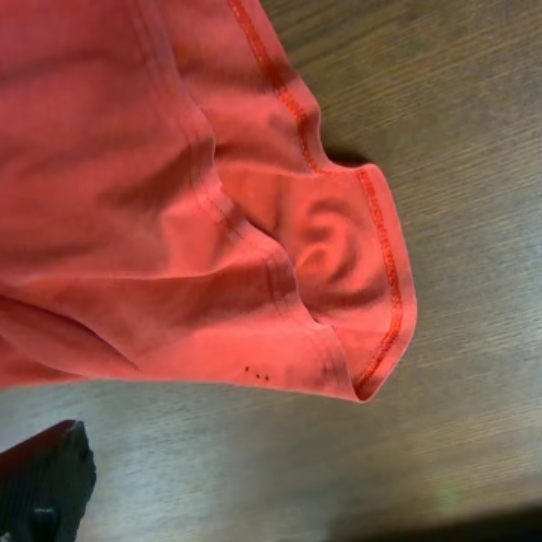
Which way is the whole T-shirt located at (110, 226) from the fingertips, left or right, and how far? (in meters)
left by 0.123
How far must the end effector move forward until its tips are level with the whole T-shirt? (in meters) Just the number.
0.196
